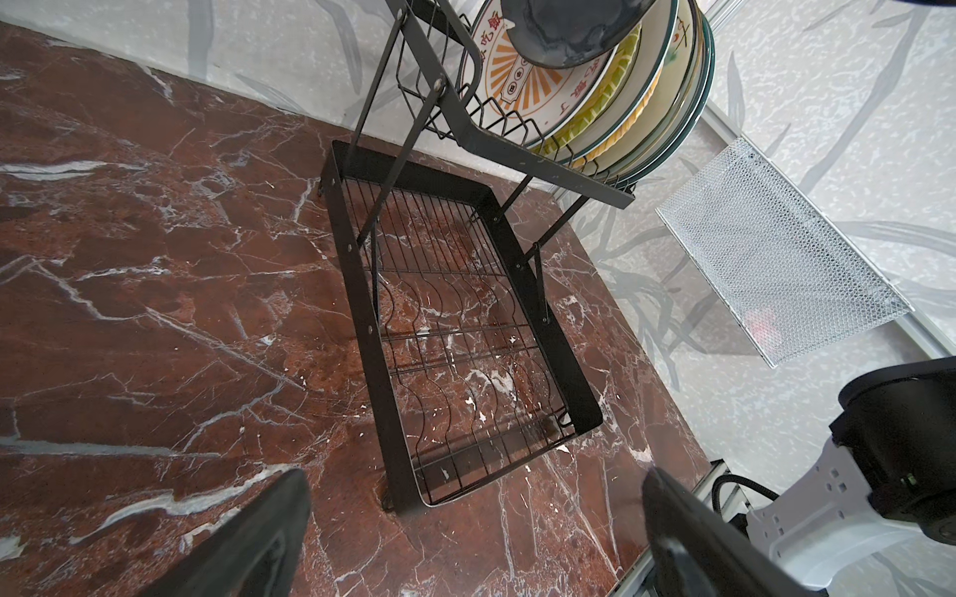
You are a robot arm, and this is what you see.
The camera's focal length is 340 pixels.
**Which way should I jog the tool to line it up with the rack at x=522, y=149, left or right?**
right

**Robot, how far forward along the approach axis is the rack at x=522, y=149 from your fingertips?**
8.5 inches

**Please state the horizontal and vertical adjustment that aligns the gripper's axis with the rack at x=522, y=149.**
right by 1.4 inches; up by 2.6 inches

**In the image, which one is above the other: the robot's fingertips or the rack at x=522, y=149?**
the rack at x=522, y=149

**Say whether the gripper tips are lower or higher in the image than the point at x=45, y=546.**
higher

